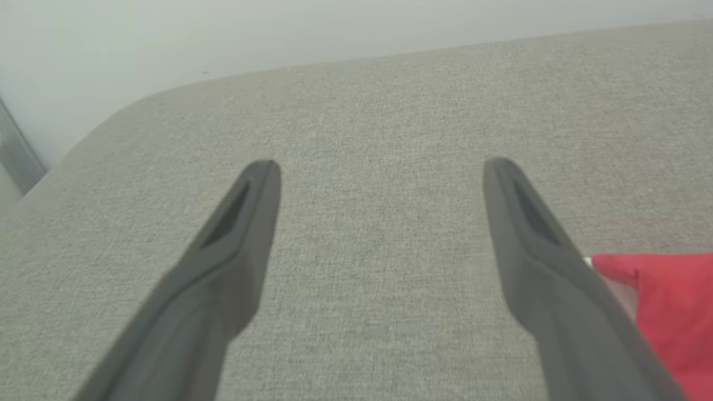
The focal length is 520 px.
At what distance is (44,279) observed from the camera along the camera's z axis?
32.9cm

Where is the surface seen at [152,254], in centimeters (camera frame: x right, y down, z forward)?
(-11.9, 3.0, 31.6)

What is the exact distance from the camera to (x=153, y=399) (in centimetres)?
6.6

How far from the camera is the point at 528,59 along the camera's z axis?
42.0 centimetres

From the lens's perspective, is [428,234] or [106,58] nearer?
[428,234]

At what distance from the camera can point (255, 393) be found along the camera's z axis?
233 millimetres

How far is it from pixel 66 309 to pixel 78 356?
39 mm

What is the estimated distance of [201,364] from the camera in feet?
0.244

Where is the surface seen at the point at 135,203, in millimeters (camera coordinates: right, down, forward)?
(-150, 1, 366)

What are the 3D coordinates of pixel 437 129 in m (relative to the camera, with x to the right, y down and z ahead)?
(0.056, -0.049, 0.349)

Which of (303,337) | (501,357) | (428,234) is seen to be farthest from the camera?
(428,234)

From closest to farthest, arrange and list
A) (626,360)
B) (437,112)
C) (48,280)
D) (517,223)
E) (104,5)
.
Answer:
(626,360), (517,223), (48,280), (437,112), (104,5)

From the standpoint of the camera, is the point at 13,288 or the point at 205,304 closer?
the point at 205,304

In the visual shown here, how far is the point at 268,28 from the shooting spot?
0.664 m

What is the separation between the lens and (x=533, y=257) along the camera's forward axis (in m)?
0.080

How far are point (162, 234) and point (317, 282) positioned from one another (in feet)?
0.387

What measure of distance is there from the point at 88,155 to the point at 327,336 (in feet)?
1.047

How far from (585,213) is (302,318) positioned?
5.93 inches

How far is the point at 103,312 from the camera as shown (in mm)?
292

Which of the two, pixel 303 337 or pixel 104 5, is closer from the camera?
pixel 303 337

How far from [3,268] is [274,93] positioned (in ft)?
0.765

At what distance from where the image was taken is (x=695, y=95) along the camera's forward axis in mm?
316

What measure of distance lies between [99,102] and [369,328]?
0.702m
